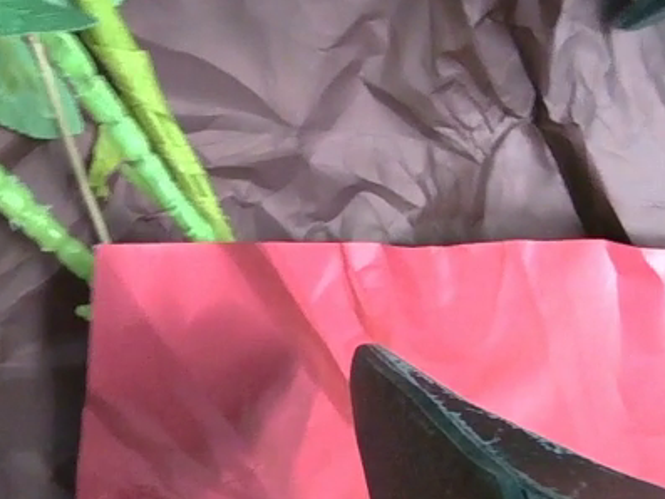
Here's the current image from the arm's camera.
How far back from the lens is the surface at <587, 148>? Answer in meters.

0.252 meters

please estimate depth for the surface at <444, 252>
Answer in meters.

0.202 meters

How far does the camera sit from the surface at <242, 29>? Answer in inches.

6.8 inches

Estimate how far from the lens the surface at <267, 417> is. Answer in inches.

6.7 inches

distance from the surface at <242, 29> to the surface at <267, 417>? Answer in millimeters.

93 millimeters

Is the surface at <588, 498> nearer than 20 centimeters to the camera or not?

Yes

